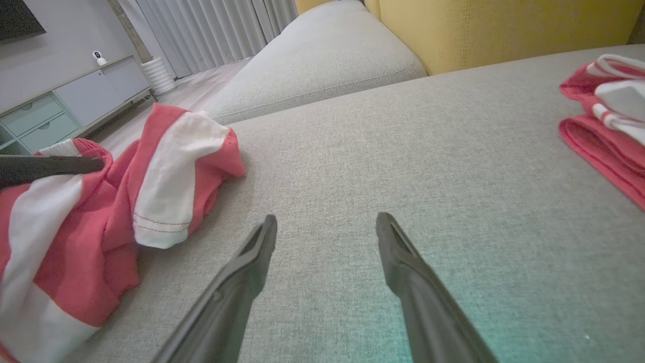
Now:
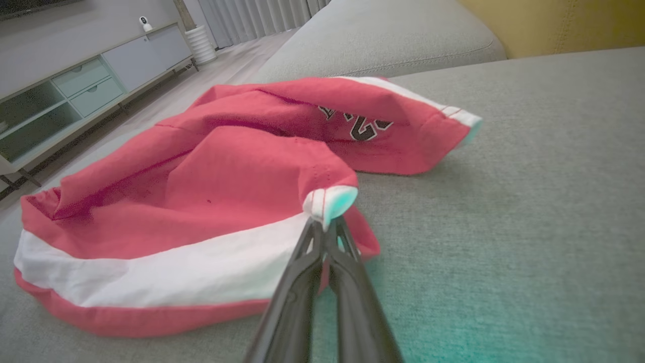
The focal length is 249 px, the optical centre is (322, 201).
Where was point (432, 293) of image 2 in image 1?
[324, 252]
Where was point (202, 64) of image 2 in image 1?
[161, 94]
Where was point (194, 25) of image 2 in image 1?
[151, 57]
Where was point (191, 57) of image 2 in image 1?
[149, 88]
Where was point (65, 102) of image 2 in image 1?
[15, 141]
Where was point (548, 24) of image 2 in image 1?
[451, 47]
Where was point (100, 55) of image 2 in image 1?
[51, 91]
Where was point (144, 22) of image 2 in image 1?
[98, 56]
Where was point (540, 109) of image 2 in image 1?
[419, 117]
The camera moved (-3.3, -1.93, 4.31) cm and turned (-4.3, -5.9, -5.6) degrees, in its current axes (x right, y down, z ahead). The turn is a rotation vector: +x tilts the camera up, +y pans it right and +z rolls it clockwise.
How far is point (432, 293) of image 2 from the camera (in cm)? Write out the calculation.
Match in image 1: (324, 252)
Lens distortion: small
With the camera's turn undone = (324, 252) rotated by (4.3, 5.9, 5.6) degrees = (345, 234)
Disparity in x = 345 − 432 = -87 px
Pixels from centre = 345 − 322 = 23 px
Depth = (focal length × move right − pixels from centre × move ahead) ÷ disparity = (249 × (-3.3) − 23 × 4.31) ÷ (-87) = (-821.7 − 99.13) ÷ (-87) = -920.83 ÷ (-87) = 10.6 cm
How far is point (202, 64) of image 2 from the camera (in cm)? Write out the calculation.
Match in image 1: (161, 94)
Lens distortion: small
With the camera's turn undone = (161, 94) rotated by (4.3, 5.9, 5.6) degrees = (202, 64)
Disparity in x = 202 − 202 = 0 px, too small to triangulate
Depth by eye ≈ 300.8 cm
